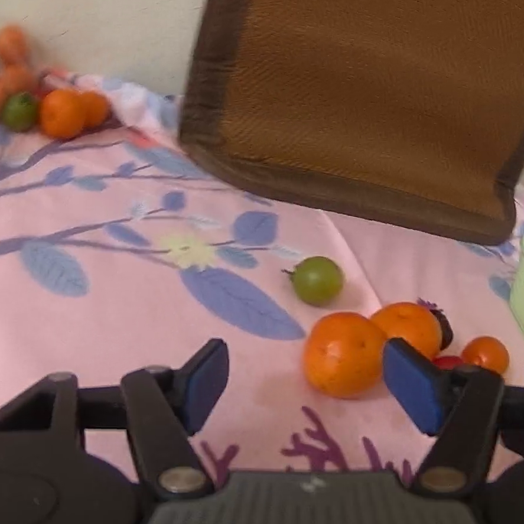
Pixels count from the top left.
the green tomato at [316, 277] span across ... 26 millimetres
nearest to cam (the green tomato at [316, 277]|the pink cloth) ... the pink cloth
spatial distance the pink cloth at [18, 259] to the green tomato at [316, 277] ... 153 millimetres
